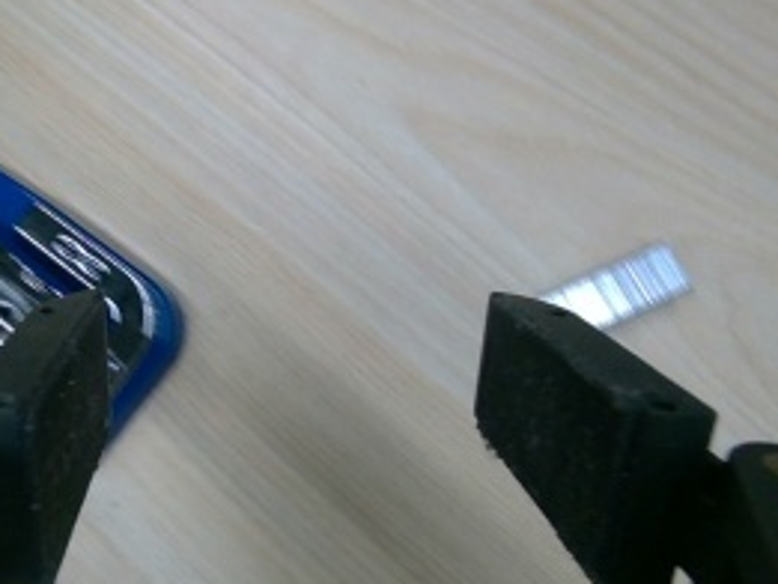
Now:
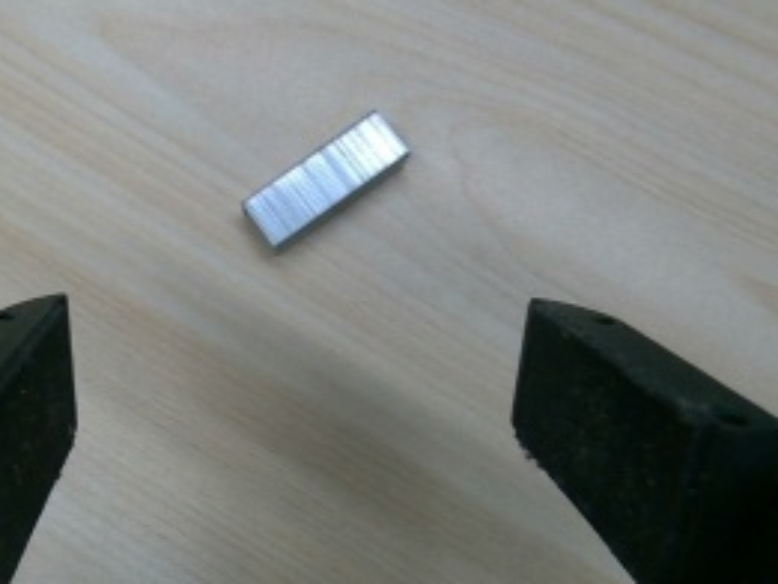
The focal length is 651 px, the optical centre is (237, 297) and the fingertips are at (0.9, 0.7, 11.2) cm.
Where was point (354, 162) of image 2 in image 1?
[637, 283]
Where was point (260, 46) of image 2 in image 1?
[553, 163]
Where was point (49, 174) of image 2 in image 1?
[346, 238]
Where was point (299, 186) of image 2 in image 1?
[581, 295]
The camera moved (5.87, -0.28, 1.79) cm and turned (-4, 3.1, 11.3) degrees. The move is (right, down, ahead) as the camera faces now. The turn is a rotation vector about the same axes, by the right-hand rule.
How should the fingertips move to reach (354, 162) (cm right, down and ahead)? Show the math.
In image 1: (637, 283)
Lens distortion: small
Without the rotation = (637, 283) rotated by (4, -3.1, -11.3) degrees = (579, 166)
Shift in x = 579 − 354 = 225 px
Pixels from centre = 579 − 237 = 342 px
Depth = (focal length × move right − pixels from centre × move ahead) ÷ shift = (651 × 5.87 − 342 × 1.79) ÷ 225 = (3821.37 − 612.18) ÷ 225 = 3209.19 ÷ 225 = 14.3 cm
Right of the camera = (x − centre x) × depth ÷ focal length = (354 − 237) × 14.3 ÷ 651 = 2.6 cm
Down from the camera = (y − centre y) × depth ÷ focal length = (162 − 297) × 14.3 ÷ 651 = -3.0 cm
From the fingertips = (right, down, depth) − fingertips = (2.6, -3.0, 14.3) − (0.9, 0.7, 11.2) = (1.7, -3.7, 3.1) cm
Would the fingertips close on that exact spot? no
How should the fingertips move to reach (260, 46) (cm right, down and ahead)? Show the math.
In image 1: (553, 163)
Lens distortion: small
Without the rotation = (553, 163) rotated by (4, -3.1, -11.3) degrees = (480, 63)
Shift in x = 480 − 260 = 220 px
Pixels from centre = 480 − 237 = 243 px
Depth = (focal length × move right − pixels from centre × move ahead) ÷ shift = (651 × 5.87 − 243 × 1.79) ÷ 220 = (3821.37 − 434.97) ÷ 220 = 3386.4 ÷ 220 = 15.4 cm
Right of the camera = (x − centre x) × depth ÷ focal length = (260 − 237) × 15.4 ÷ 651 = 0.5 cm
Down from the camera = (y − centre y) × depth ÷ focal length = (46 − 297) × 15.4 ÷ 651 = -5.9 cm
From the fingertips = (right, down, depth) − fingertips = (0.5, -5.9, 15.4) − (0.9, 0.7, 11.2) = (-0.4, -6.6, 4.2) cm
Would the fingertips close on that exact spot? no
